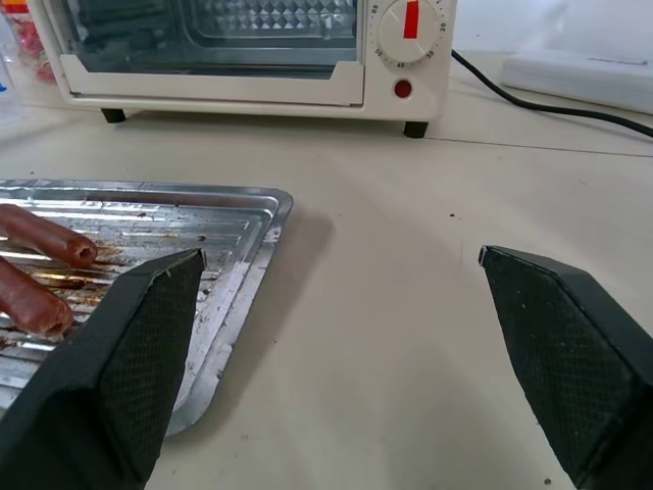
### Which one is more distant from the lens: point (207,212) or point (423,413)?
Point (207,212).

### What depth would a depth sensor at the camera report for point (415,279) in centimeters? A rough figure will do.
19 cm.

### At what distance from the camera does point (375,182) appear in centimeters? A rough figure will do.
27 cm.

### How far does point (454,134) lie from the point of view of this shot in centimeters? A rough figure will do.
33 cm.

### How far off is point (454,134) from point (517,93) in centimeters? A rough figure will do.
13 cm.

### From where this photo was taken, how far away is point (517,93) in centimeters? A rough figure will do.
40 cm.

